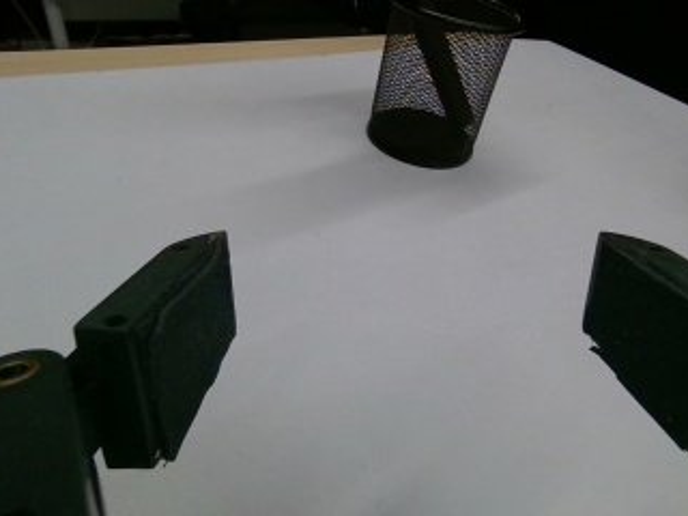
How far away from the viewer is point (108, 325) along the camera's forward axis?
0.231ft

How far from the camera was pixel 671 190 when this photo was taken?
1.194 ft

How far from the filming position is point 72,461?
5.2 centimetres

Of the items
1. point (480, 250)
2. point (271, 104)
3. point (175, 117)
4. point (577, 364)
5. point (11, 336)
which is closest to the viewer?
point (11, 336)

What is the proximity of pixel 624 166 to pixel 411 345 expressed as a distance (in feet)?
0.984

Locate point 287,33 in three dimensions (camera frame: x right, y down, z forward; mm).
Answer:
(-136, -546, 1139)

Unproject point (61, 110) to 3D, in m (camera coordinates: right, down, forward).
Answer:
(-0.180, -0.094, 0.309)

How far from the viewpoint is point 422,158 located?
12.77 inches

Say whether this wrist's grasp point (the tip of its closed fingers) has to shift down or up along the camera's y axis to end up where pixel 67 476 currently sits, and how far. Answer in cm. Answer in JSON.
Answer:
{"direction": "down", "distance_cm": 1.6}

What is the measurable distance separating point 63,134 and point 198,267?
257 mm

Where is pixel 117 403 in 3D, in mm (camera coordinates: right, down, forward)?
(-34, 22, 72)

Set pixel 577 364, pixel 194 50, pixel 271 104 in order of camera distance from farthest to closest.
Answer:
pixel 194 50, pixel 271 104, pixel 577 364

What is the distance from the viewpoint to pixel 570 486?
0.167 m

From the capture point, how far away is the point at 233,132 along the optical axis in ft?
1.063

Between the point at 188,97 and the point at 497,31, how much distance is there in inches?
8.74

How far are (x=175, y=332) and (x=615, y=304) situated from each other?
83 millimetres

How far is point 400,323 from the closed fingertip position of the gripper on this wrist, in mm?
108

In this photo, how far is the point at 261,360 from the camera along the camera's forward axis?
19.1 centimetres

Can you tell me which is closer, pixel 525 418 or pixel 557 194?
pixel 525 418

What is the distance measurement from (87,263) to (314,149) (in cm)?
16.3

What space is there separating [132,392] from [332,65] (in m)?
0.428

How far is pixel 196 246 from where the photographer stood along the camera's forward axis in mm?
95

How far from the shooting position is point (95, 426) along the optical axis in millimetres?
73

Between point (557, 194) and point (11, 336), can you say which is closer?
point (11, 336)

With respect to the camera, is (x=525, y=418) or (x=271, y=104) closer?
(x=525, y=418)

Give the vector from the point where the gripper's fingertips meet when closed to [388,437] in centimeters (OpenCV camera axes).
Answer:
(-0.2, 6.1, 6.2)

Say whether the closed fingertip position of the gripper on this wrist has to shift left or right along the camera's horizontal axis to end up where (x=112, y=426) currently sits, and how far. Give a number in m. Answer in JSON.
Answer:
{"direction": "left", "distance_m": 0.054}
